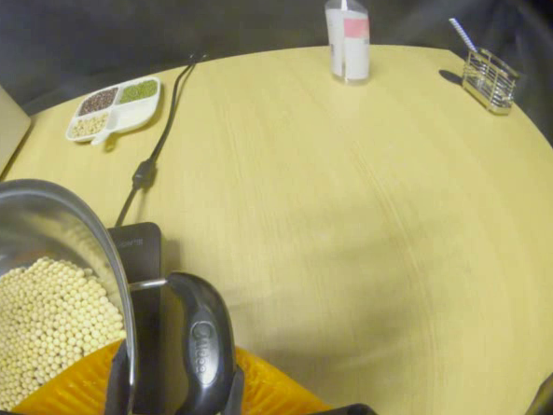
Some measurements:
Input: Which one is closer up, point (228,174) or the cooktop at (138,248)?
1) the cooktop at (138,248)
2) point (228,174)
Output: 1)
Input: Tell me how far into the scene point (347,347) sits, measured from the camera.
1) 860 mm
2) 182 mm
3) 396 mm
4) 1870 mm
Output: 2)
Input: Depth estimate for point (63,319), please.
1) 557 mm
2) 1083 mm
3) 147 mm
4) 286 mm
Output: 3)
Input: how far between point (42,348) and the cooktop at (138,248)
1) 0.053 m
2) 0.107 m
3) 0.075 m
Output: 2)
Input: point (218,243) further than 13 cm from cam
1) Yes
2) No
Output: 1)
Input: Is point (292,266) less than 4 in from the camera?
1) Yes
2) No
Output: 2)
